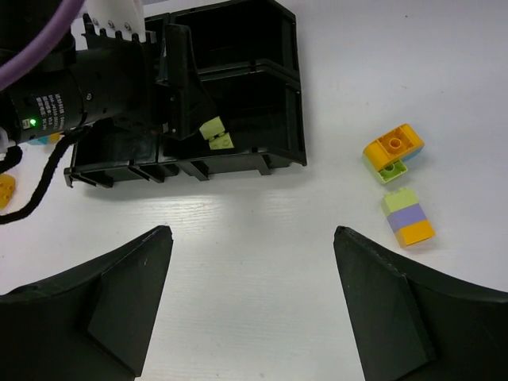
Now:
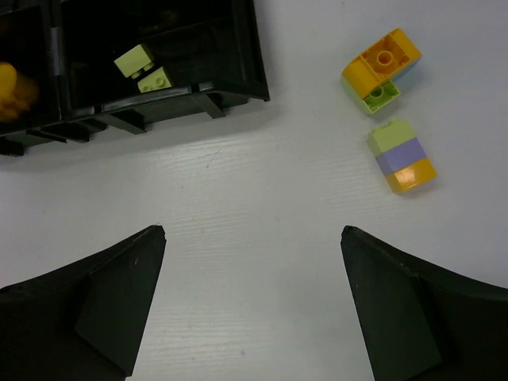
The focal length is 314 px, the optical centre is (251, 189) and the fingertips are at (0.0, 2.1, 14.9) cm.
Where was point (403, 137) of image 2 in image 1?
[408, 202]
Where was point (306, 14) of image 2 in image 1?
[339, 108]
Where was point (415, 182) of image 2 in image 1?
[417, 239]
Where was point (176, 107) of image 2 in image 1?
[236, 163]
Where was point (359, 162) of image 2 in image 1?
[373, 220]
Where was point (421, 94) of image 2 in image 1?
[426, 172]
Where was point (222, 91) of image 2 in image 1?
[272, 154]
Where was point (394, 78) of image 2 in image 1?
[403, 158]
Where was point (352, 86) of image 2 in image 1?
[370, 161]
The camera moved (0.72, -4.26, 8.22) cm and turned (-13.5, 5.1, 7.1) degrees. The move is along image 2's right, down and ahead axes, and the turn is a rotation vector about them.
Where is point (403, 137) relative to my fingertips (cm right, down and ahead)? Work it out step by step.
Match in image 1: (408, 202)
Lens distortion: small
Without the rotation = (408, 202) rotated by (13.5, -5.1, -7.1) degrees = (374, 111)
Disparity in x = 374 - 403 = -29 px
Pixels from centre = 374 - 251 = 123 px
Depth = (focal length × move right - pixels from centre × move ahead) / disparity = (314 × 0.72 - 123 × 8.22) / (-29) = (226.08 - 1011.06) / (-29) = -784.98 / (-29) = 27.1 cm
Right of the camera = (x - centre x) × depth / focal length = (403 - 251) × 27.1 / 314 = 13.1 cm
Down from the camera = (y - centre y) × depth / focal length = (137 - 189) × 27.1 / 314 = -4.5 cm
From the fingertips = (right, down, depth) - fingertips = (13.1, -4.5, 27.1) - (0.0, 2.1, 14.9) = (13.1, -6.6, 12.2) cm
Is that point where the fingertips would close? no
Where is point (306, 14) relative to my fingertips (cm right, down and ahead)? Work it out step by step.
Match in image 1: (339, 108)
Lens distortion: small
Without the rotation = (339, 108) rotated by (13.5, -5.1, -7.1) degrees = (300, 15)
Disparity in x = 300 - 306 = -6 px, too small to triangulate
Estimated depth ≈ 31.7 cm
Right of the camera ≈ 5.7 cm
Down from the camera ≈ -17.8 cm
From the fingertips = (right, down, depth) - fingertips = (5.7, -17.8, 31.7) - (0.0, 2.1, 14.9) = (5.7, -19.9, 16.8) cm
Is that point where the fingertips would close? no
